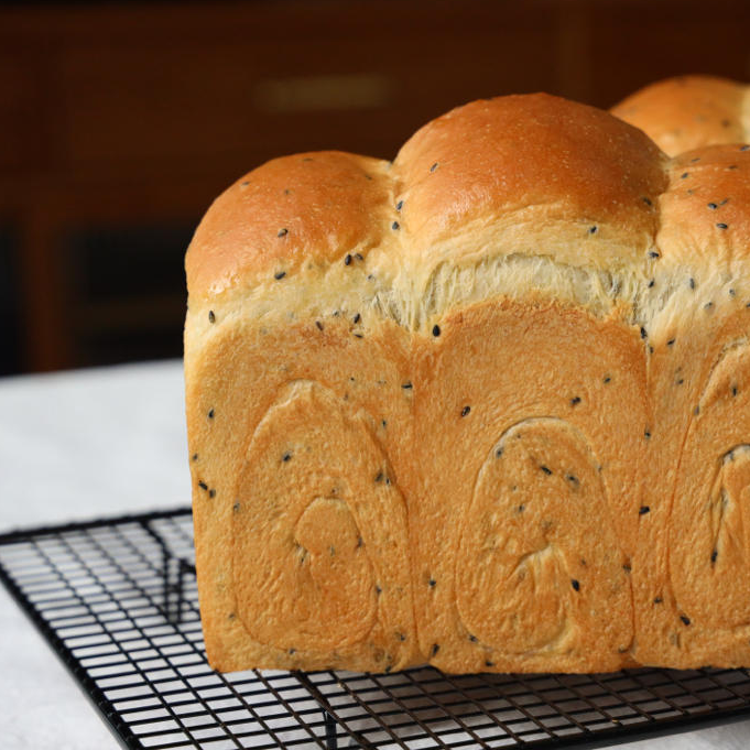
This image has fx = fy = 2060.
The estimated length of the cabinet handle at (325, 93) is 14 centimeters.
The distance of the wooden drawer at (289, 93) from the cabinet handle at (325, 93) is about 4 centimeters.
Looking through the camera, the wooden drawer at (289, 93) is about 204 centimeters away.
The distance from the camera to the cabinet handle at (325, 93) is 205 centimeters.
